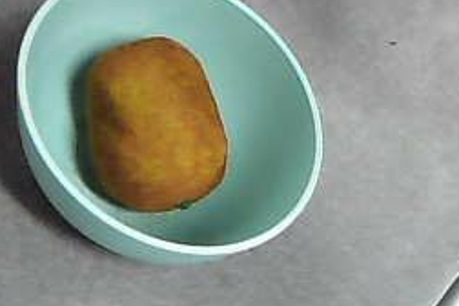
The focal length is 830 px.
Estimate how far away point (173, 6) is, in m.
0.340
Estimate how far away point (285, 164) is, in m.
0.343
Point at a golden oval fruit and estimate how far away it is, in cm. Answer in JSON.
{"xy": [157, 122], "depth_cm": 31.3}
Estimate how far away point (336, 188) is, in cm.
39.8
